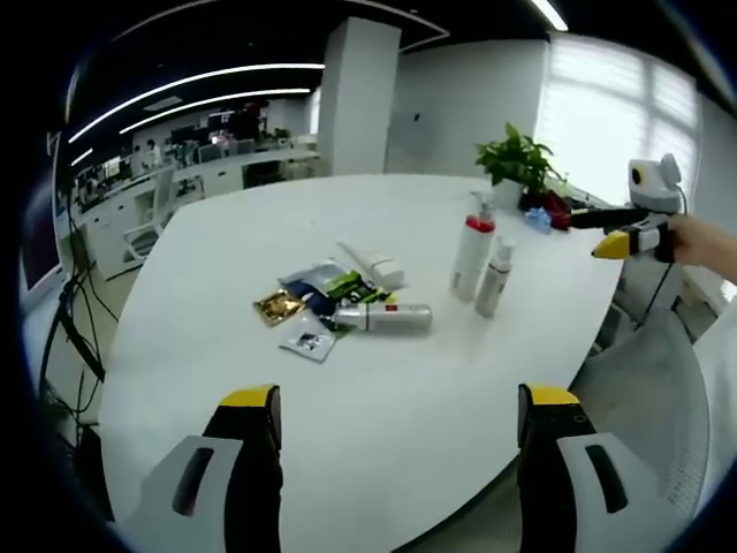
Looking at this photo, is pixel (564, 207) farther from the camera than pixel (413, 125)?
a) Yes
b) No
b) No

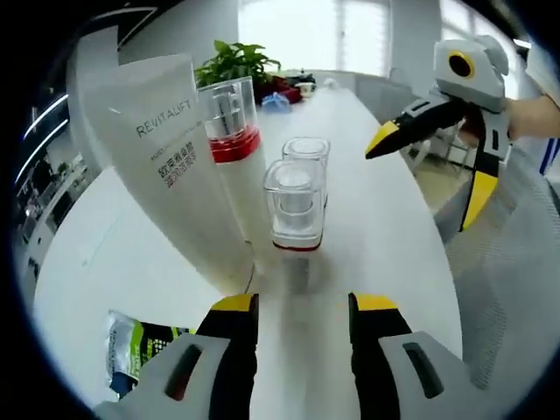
Looking at this photo, is pixel (437, 191) farther from the camera than pixel (249, 192)?
a) Yes
b) No
a) Yes

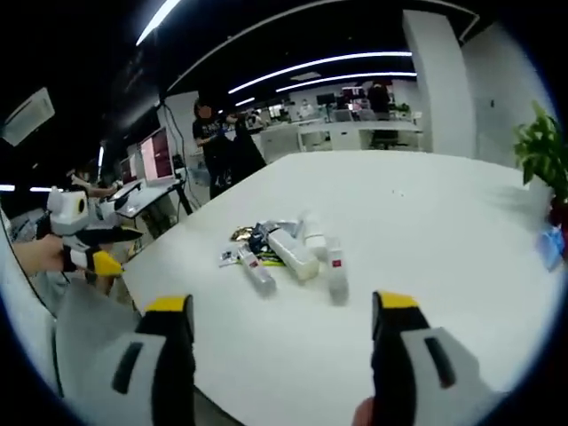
Looking at this photo, is pixel (188, 189) farther from the camera than pixel (161, 237)?
a) No
b) Yes
b) Yes

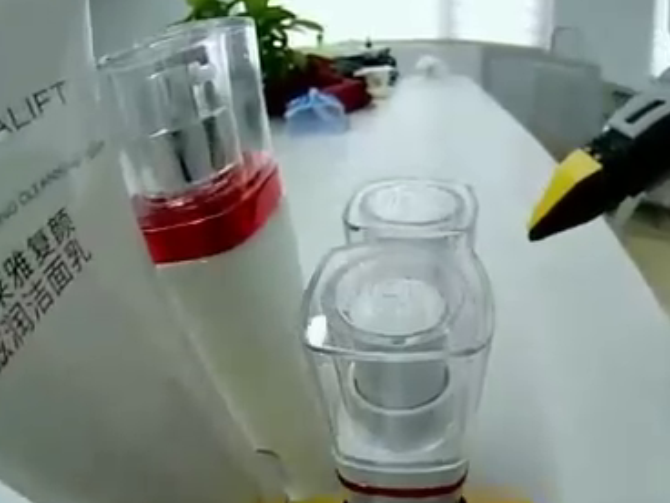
Looking at this photo, is pixel (423, 10) farther from the camera than pixel (379, 381)?
a) No
b) Yes
b) Yes

